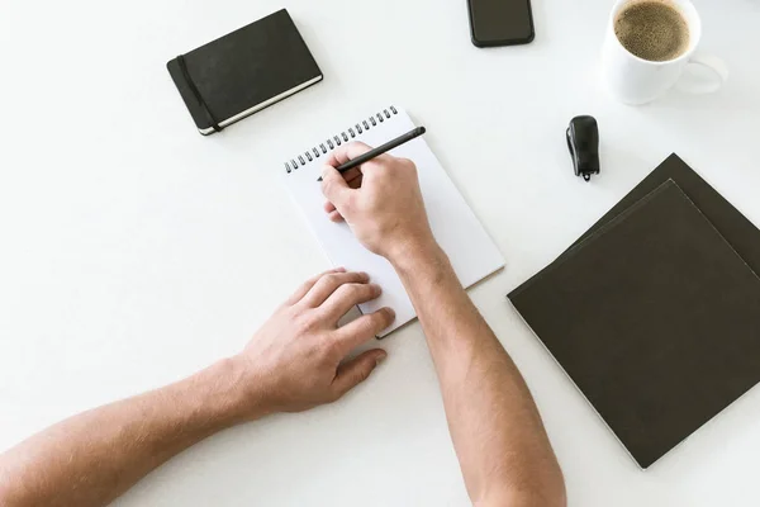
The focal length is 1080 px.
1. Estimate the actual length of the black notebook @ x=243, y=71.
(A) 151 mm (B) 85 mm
(A) 151 mm
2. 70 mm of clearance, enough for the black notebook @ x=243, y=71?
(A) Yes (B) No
(B) No
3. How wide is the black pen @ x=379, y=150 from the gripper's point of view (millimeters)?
9 mm.
